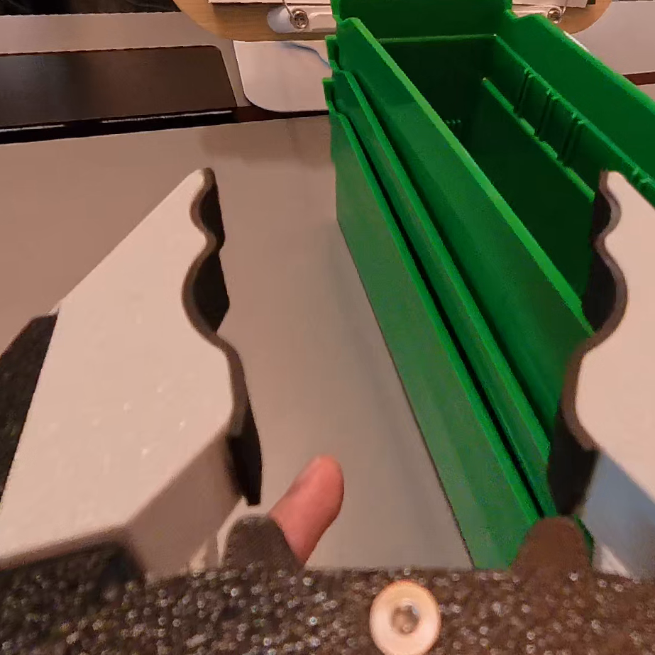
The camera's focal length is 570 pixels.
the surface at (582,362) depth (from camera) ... 78 millimetres
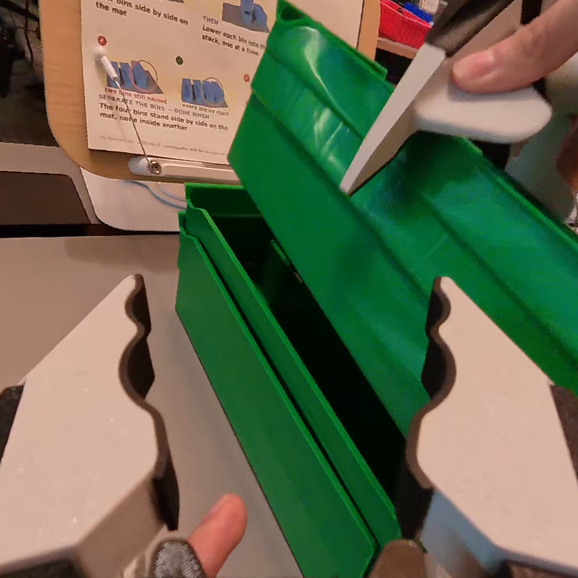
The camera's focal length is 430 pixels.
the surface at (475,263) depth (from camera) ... 175 millimetres
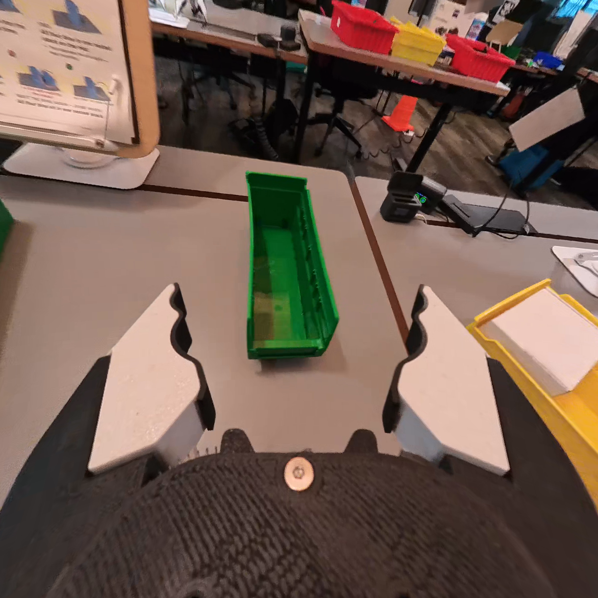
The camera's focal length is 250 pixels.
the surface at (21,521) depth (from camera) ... 46 millimetres
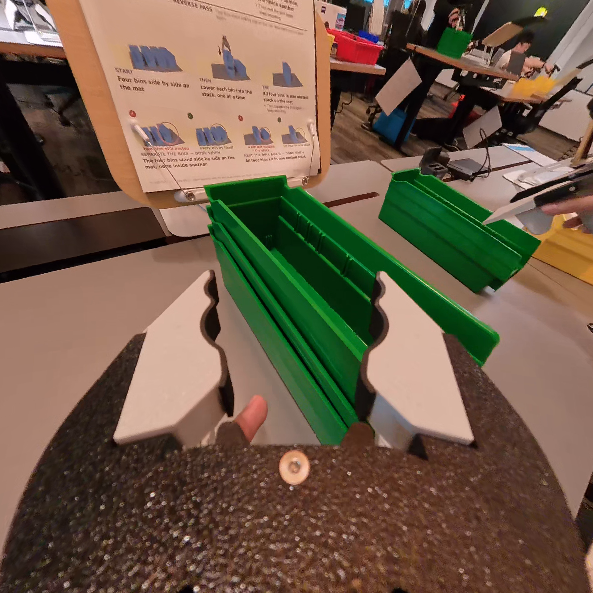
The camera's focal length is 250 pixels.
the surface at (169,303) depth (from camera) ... 344 millimetres
